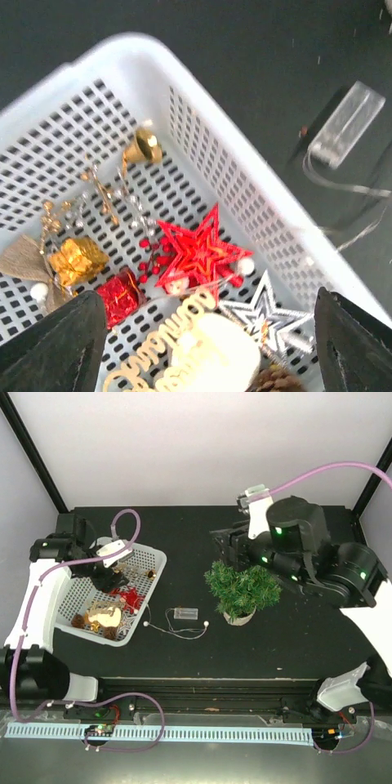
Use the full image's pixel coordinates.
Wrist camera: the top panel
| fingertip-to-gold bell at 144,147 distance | 23.7 centimeters. |
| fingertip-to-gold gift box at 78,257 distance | 21.6 centimeters. |
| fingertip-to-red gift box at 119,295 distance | 19.8 centimeters. |
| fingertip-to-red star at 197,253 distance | 19.5 centimeters. |
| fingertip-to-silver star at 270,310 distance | 20.9 centimeters. |
